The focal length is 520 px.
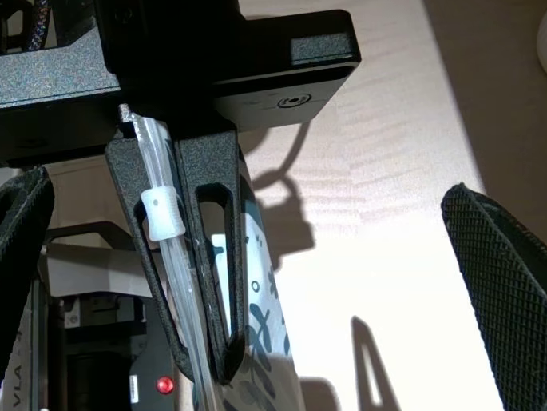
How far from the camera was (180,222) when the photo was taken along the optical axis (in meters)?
0.135

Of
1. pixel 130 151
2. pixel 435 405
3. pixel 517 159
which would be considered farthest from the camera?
pixel 517 159

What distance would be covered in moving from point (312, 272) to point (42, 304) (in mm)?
272

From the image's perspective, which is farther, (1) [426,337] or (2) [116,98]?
(1) [426,337]

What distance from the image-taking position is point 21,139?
0.154m

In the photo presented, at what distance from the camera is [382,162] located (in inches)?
13.76

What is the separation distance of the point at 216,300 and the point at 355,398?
0.621 ft

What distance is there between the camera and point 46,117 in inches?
5.68

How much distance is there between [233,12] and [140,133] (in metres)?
0.044

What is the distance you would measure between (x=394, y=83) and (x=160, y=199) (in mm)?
275

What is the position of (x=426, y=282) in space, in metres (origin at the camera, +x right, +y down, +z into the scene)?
(0.090, 0.046, 0.320)

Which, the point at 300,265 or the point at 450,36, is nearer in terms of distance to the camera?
the point at 300,265

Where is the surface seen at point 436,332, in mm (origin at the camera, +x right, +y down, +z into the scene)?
(92, 73, 309)

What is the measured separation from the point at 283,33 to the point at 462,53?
0.868 ft

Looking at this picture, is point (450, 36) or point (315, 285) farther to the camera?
point (450, 36)

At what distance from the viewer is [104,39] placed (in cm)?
13.7

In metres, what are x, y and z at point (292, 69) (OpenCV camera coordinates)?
(0.005, -0.039, 0.152)

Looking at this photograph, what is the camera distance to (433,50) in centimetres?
38.0

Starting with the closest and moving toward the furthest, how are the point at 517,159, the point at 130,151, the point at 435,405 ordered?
the point at 130,151 < the point at 435,405 < the point at 517,159

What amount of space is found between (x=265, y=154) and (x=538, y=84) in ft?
0.615

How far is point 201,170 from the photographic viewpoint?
0.145 meters

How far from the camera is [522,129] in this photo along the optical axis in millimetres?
356

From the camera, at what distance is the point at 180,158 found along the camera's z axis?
14.5 centimetres
